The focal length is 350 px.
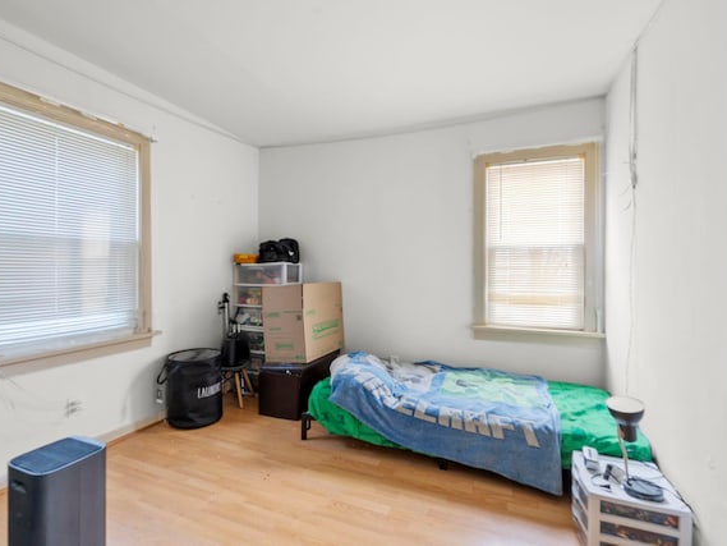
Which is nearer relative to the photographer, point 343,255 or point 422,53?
point 422,53

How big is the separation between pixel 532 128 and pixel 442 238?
45.0 inches

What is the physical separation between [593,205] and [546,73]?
1062 mm

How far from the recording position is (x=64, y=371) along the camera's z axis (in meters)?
2.17

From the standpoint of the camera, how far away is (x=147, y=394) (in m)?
2.71

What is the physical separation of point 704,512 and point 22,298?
3.48 m

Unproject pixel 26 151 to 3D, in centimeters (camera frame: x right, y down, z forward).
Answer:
(-201, -72, 199)

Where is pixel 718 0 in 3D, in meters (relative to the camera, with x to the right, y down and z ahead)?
(1.26, -0.97, 1.27)

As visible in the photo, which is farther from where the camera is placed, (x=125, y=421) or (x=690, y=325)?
(x=125, y=421)

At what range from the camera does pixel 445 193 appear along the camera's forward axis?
3.19m

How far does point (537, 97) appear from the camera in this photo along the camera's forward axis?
2715 mm

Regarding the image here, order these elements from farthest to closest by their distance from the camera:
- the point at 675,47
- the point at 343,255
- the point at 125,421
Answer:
1. the point at 343,255
2. the point at 125,421
3. the point at 675,47

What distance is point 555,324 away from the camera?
2891mm

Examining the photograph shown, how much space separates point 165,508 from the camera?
178cm

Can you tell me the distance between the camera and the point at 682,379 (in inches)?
60.6

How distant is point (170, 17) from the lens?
1.78 m

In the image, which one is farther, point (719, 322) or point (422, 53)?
point (422, 53)

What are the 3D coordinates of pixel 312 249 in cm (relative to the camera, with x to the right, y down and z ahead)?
(-55, -25, 369)

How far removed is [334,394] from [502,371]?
149 cm

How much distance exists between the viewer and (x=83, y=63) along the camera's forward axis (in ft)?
7.10

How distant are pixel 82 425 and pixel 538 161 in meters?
3.92

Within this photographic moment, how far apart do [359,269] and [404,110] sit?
150 centimetres

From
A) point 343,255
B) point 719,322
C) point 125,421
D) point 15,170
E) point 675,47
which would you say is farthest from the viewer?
point 343,255
